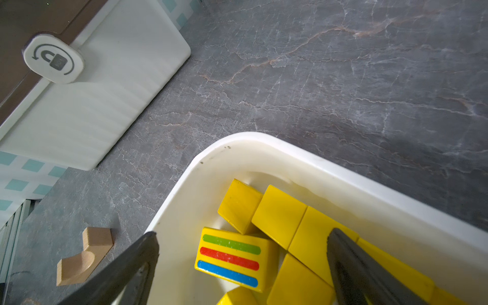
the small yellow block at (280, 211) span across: 3.0 cm
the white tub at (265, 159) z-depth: 12.8 cm
